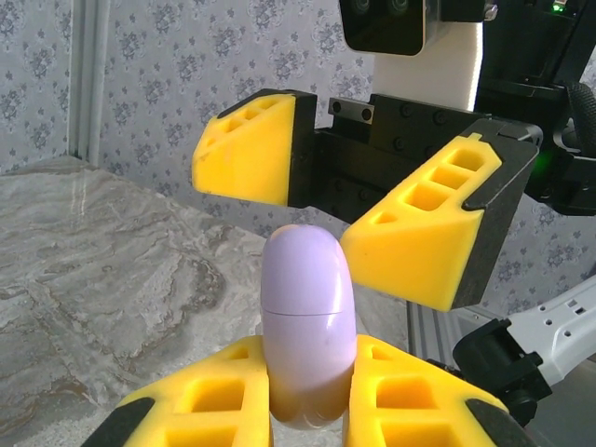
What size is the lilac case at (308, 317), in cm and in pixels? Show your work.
Physical span: about 4.2 cm
Endpoints: (301, 224), (317, 427)
Apparent span = sqrt((317 - 301)^2 + (427 - 224)^2) = 204 px
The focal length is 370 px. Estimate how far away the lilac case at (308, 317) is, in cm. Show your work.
Depth = focal length * physical span / apparent span = 370 * 4.2 / 204 = 7.6 cm
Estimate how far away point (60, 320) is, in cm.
39.9
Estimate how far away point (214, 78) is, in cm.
66.1
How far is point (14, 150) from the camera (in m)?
0.625
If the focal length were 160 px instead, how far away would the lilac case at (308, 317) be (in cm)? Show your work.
Depth = focal length * physical span / apparent span = 160 * 4.2 / 204 = 3.3 cm
